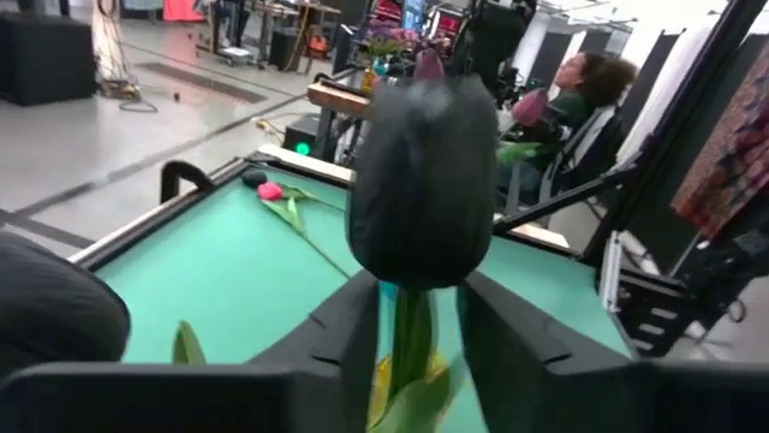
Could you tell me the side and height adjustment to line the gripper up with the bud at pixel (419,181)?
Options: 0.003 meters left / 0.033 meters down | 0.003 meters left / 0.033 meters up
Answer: 0.003 meters left / 0.033 meters up
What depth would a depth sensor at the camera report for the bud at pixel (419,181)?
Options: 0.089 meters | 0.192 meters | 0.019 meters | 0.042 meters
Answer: 0.089 meters
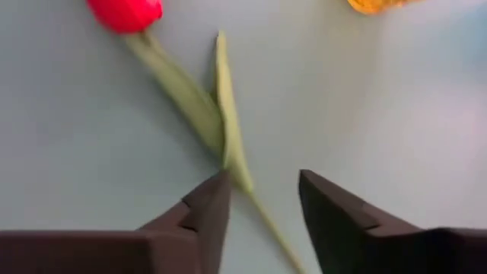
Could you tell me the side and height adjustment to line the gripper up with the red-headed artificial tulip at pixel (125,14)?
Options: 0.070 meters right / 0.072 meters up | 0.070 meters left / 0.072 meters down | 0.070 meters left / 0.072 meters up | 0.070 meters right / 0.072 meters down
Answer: 0.070 meters left / 0.072 meters up
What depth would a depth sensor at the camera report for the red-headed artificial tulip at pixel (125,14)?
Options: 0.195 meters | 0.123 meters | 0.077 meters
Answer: 0.123 meters
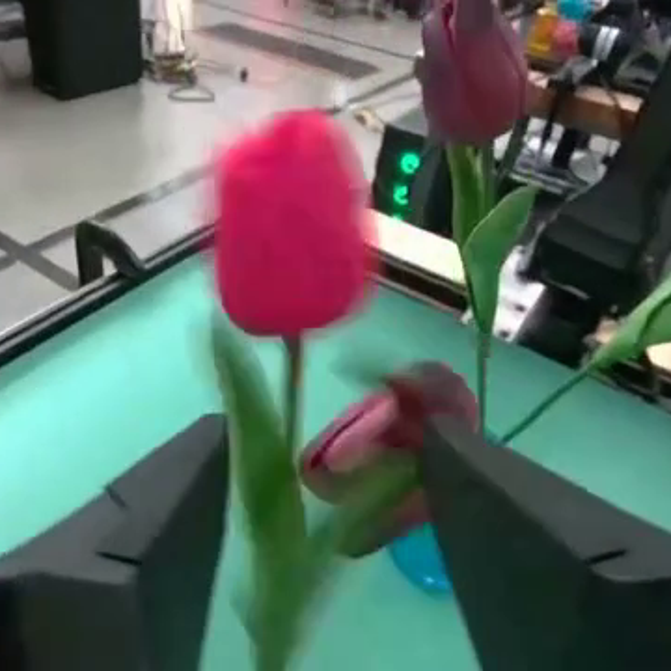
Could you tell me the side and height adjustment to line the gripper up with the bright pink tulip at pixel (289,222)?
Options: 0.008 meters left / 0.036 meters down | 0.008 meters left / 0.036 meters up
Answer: 0.008 meters left / 0.036 meters up
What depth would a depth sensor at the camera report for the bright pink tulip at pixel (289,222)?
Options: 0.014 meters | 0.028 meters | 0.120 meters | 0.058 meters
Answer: 0.120 meters
